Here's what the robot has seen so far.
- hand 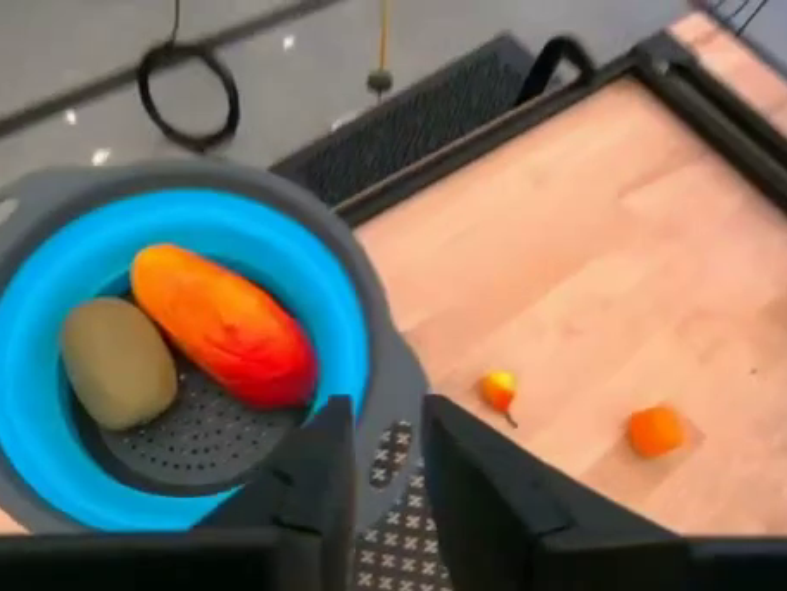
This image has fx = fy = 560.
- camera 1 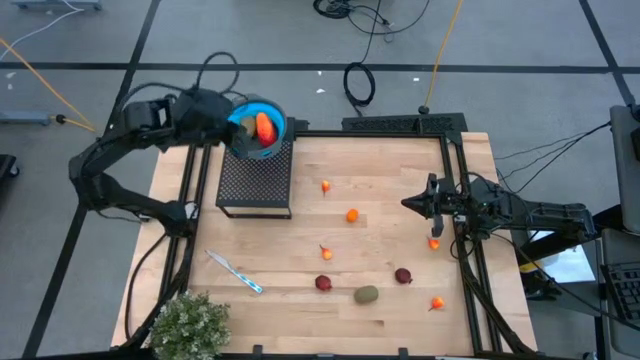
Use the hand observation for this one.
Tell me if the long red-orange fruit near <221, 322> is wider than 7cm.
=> no
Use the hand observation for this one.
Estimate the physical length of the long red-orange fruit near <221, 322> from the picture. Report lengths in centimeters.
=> 12.0
